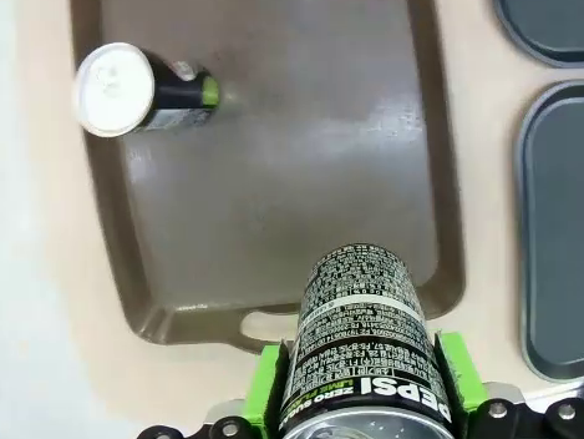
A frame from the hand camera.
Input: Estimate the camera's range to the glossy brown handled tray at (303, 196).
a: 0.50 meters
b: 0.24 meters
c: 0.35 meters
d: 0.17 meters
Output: c: 0.35 meters
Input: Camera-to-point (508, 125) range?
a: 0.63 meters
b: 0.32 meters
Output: b: 0.32 meters
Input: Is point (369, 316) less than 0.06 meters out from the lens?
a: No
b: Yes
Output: a: No
